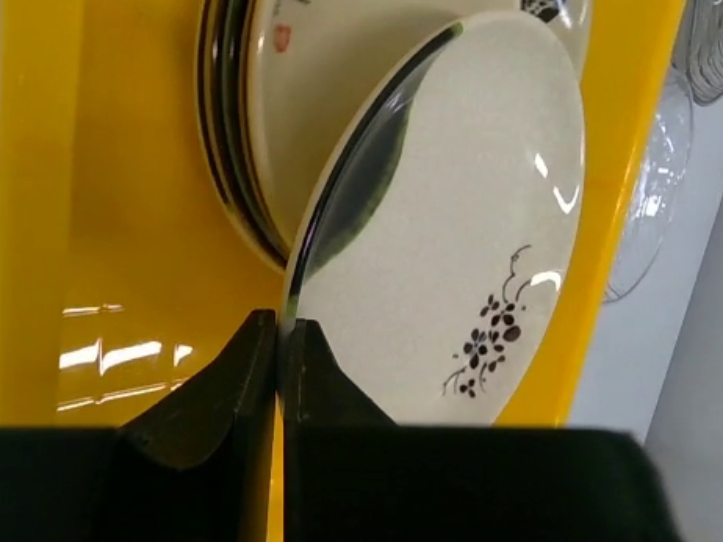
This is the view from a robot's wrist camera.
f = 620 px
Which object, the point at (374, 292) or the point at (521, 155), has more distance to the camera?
The point at (521, 155).
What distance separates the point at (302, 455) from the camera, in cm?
~3.3 centimetres.
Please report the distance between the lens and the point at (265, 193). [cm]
~16.2 centimetres.
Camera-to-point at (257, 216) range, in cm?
~17.0 centimetres.
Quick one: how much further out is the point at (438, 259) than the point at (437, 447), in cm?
~15.9 centimetres.
